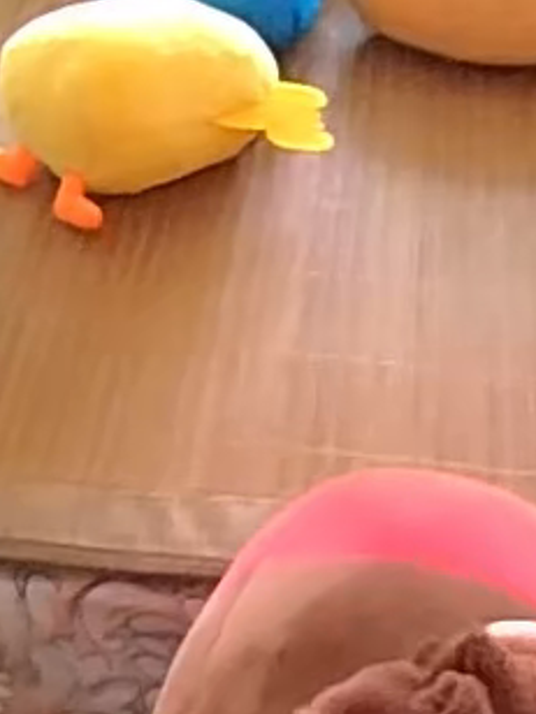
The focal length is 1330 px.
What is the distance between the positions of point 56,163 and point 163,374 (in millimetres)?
189

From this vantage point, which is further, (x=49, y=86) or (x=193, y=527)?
(x=49, y=86)

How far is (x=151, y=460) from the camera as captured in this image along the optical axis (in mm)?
703

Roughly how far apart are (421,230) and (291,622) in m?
0.421

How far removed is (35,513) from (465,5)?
50.2 cm

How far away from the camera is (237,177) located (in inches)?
34.55

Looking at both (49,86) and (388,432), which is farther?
(49,86)

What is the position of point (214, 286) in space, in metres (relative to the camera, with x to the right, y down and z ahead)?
(-0.032, -0.043, 0.795)

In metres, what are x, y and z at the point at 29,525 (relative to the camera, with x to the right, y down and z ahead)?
(-0.122, 0.086, 0.671)

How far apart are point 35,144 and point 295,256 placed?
0.605ft

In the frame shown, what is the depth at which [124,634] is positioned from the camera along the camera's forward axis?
2.218 ft

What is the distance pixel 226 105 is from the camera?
0.842 m

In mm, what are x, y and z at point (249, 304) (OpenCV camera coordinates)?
(-11, -31, 783)

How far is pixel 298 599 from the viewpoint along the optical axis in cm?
47.5

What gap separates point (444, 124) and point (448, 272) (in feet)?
0.527

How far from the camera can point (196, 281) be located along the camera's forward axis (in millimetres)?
797

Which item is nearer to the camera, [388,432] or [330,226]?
[388,432]

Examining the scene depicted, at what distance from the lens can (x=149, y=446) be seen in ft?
2.327

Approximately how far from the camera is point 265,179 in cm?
87.3

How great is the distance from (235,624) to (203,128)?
1.391ft

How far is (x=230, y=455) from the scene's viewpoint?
2.323 feet
